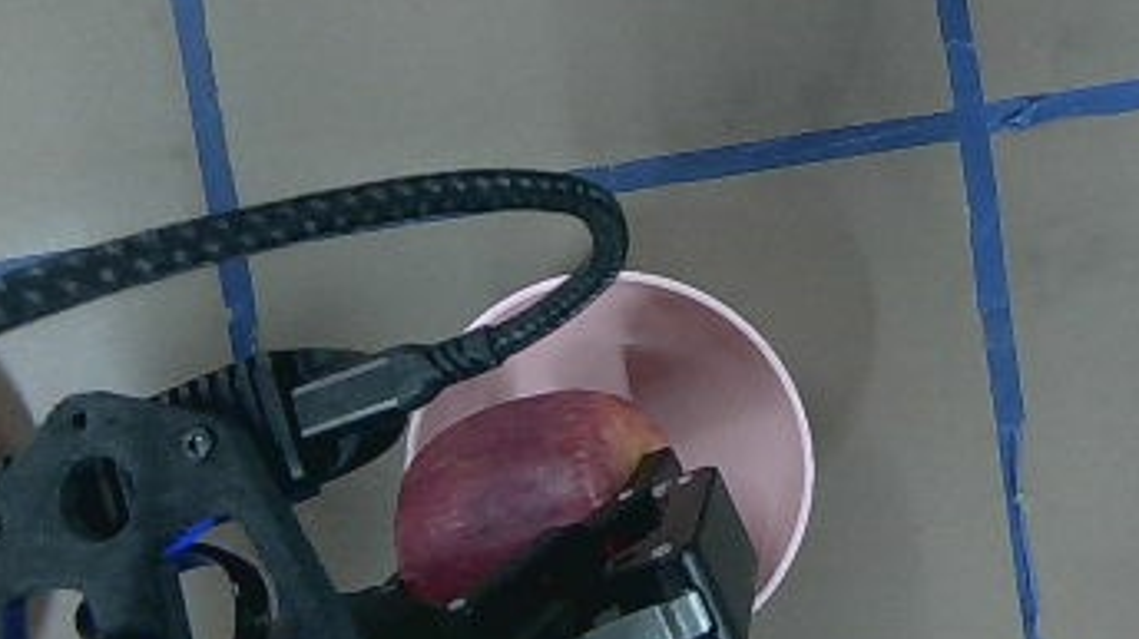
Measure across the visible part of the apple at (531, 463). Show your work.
Actual span: about 7.0 cm
Edges: (399, 549), (627, 402)
Apparent span = sqrt((627 - 399)^2 + (549 - 402)^2) = 271 px
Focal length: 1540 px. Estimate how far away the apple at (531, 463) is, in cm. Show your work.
Depth = focal length * actual span / apparent span = 1540 * 7.0 / 271 = 39.8 cm
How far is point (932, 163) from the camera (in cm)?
50.4
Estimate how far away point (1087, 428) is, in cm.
51.1
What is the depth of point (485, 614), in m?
0.313
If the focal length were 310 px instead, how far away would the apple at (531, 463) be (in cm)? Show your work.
Depth = focal length * actual span / apparent span = 310 * 7.0 / 271 = 8.0 cm
